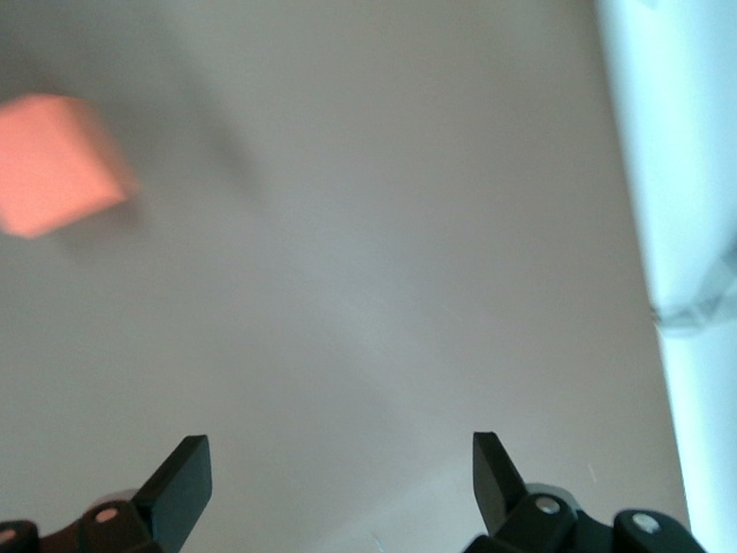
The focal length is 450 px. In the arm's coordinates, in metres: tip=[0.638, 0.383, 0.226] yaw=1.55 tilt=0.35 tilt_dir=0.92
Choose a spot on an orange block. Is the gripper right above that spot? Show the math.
Orange block: at (58, 161)
Going straight down, the gripper lands at: (278, 269)
Error right in the picture ≈ -0.128 m
Error up in the picture ≈ 0.094 m
Picture right, in the arm's axes = (cos(yaw), sin(yaw)) = (cos(1.55), sin(1.55)) = (0.021, 1.000)
Picture up, in the arm's axes = (-sin(yaw), cos(yaw)) = (-1.000, 0.021)
Move = error right × picture right + error up × picture up = -0.128 × (0.021, 1.000) + 0.094 × (-1.000, 0.021) = (-0.097, -0.126) m
New position = tip + move = (0.638, 0.383) + (-0.097, -0.126) = (0.541, 0.257) m
Length of the move = √((-0.097)² + (-0.126)²) = 0.159 m
Lined up (within 0.02 m)? 0.159 ≥ 0.02, so no
